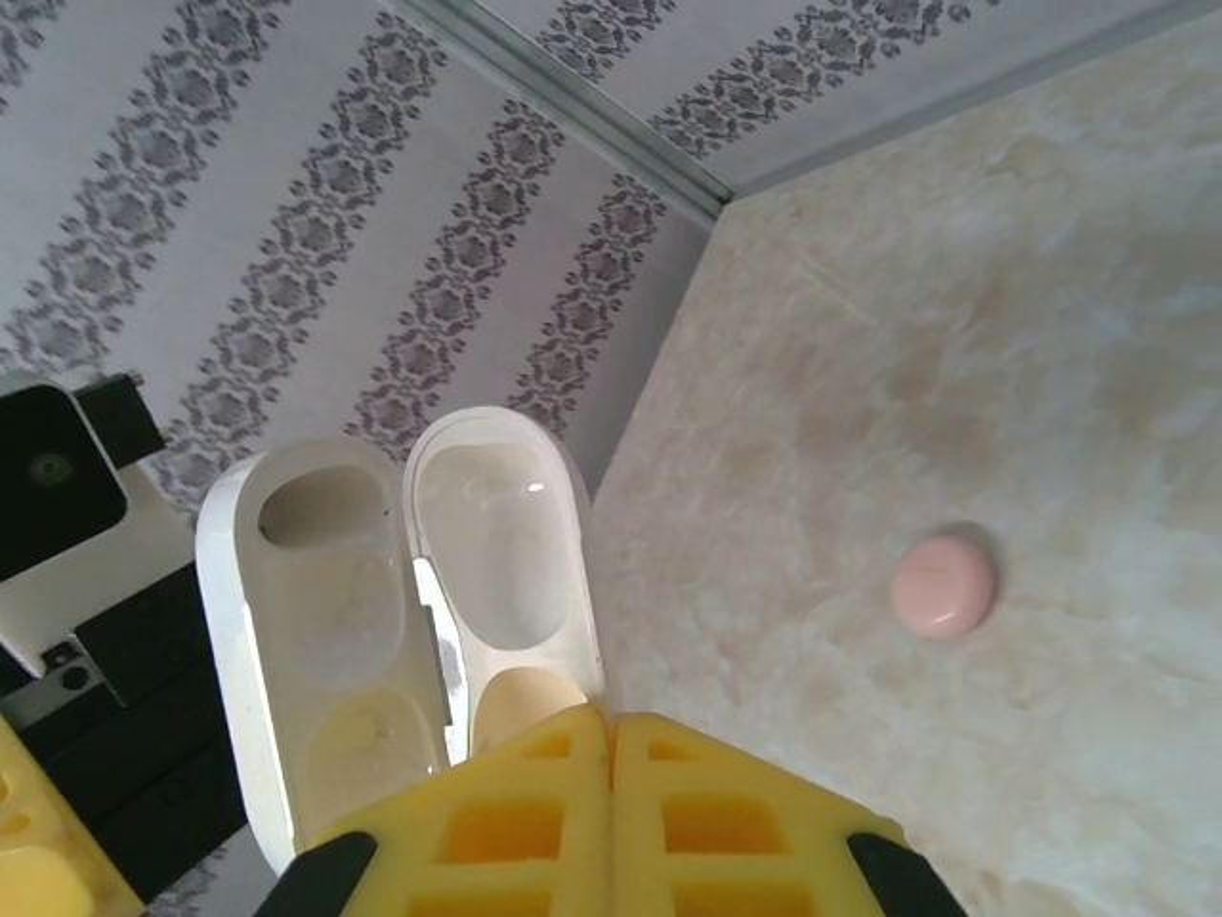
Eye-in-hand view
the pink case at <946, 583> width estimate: 0.045 metres
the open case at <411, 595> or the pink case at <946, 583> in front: the open case
